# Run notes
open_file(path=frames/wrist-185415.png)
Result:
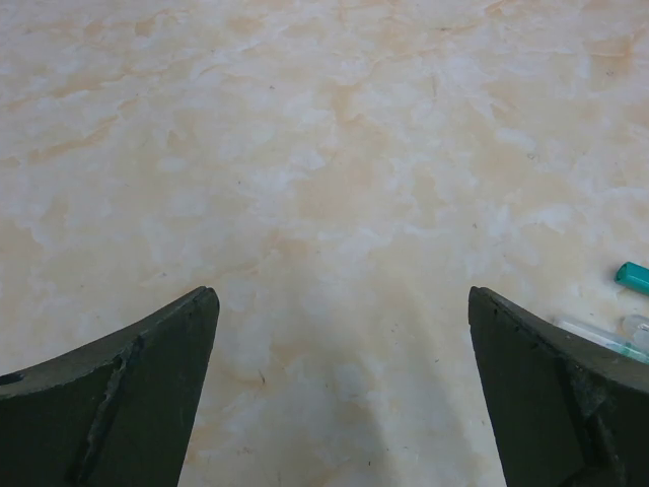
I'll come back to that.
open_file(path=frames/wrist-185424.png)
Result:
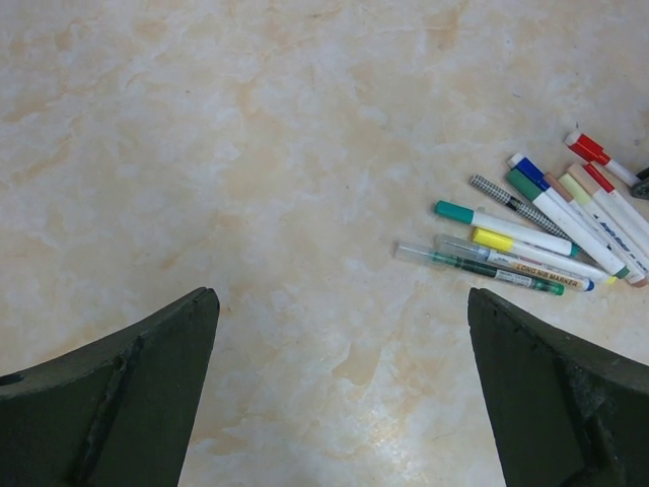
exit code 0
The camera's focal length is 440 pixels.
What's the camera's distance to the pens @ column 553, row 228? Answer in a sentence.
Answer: In this image, the depth of the pens @ column 553, row 228 is roughly 359 millimeters.
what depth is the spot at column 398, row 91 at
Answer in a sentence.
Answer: In camera coordinates, the spot at column 398, row 91 has a depth of 389 millimeters.
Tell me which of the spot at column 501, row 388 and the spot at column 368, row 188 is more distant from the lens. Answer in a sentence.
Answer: Seen from the camera, of the spot at column 501, row 388 and the spot at column 368, row 188 the further one is the spot at column 368, row 188.
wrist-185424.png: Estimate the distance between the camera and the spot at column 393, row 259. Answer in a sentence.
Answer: From where the picture was taken, the spot at column 393, row 259 is about 357 millimeters away.
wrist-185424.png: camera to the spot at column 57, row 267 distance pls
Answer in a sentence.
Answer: From where the picture was taken, the spot at column 57, row 267 is about 345 millimeters away.
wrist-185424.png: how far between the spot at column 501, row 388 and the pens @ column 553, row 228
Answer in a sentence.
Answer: distance from the spot at column 501, row 388 to the pens @ column 553, row 228 is roughly 287 millimeters
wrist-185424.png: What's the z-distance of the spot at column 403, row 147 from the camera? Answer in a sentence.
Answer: The image puts the spot at column 403, row 147 at a depth of 378 millimeters.
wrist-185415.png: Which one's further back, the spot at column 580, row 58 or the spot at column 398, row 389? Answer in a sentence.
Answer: Depth comparison of the spot at column 580, row 58 and the spot at column 398, row 389: the farther is the spot at column 580, row 58.
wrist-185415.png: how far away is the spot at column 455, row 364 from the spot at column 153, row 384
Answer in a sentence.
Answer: A string stretched from the spot at column 153, row 384 to the spot at column 455, row 364 would measure 146 millimeters.
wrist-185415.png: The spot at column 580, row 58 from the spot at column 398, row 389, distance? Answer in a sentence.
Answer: distance from the spot at column 580, row 58 to the spot at column 398, row 389 is roughly 265 millimeters
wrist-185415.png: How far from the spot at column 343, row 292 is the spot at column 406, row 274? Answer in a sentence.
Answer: The segment joining the spot at column 406, row 274 and the spot at column 343, row 292 has a length of 34 millimeters.
